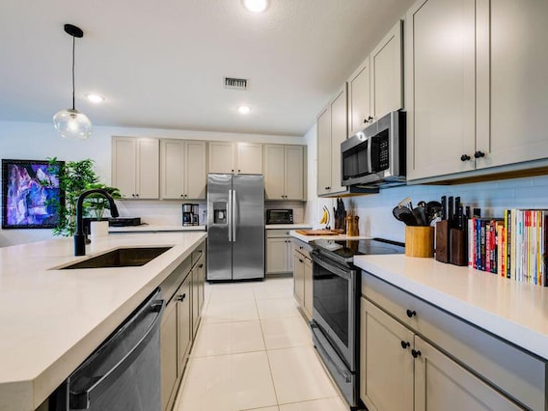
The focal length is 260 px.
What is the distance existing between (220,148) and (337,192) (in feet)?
8.58

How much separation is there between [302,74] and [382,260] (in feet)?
6.87

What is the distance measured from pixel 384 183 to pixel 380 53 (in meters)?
0.95

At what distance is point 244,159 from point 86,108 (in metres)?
2.31

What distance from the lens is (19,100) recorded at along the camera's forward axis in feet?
11.2

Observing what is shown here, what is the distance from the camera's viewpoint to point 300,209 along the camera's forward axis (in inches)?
199

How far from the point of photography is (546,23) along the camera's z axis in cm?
87

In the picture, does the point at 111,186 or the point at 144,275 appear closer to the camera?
the point at 144,275

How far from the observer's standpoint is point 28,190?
4.22 meters

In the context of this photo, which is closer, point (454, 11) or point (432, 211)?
point (454, 11)

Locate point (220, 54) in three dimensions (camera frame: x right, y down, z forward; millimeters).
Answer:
(-474, -1348, 2364)

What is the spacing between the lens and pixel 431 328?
98 centimetres

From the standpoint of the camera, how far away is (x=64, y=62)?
2509mm

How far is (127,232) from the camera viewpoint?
395cm

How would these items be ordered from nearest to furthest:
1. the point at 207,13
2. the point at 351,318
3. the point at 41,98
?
the point at 351,318, the point at 207,13, the point at 41,98

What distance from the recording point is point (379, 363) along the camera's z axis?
1306mm

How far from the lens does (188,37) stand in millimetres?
2123

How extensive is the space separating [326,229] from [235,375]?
7.03 feet

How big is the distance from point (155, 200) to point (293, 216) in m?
2.44

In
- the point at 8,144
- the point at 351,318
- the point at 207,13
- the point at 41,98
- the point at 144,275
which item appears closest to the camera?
the point at 144,275

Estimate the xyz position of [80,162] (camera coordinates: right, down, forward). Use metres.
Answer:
(-2.77, -0.62, 3.87)

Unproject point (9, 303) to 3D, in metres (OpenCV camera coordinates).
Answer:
(-0.76, 0.28, 0.78)

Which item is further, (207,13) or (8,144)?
(8,144)
